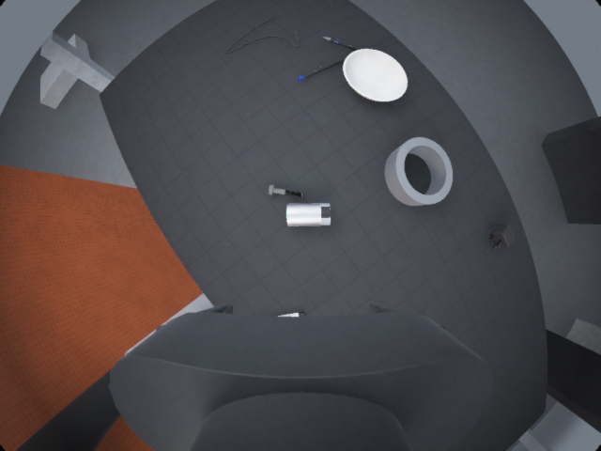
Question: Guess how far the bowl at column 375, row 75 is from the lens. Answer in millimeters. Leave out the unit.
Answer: 340

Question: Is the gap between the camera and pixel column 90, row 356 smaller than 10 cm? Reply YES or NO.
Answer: NO.

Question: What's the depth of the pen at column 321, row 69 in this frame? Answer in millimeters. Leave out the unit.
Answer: 337

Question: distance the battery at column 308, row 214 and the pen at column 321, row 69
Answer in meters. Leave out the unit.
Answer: 0.259

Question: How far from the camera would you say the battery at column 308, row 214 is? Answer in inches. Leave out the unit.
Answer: 12.5

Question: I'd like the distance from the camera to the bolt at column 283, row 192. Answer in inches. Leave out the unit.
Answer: 13.4

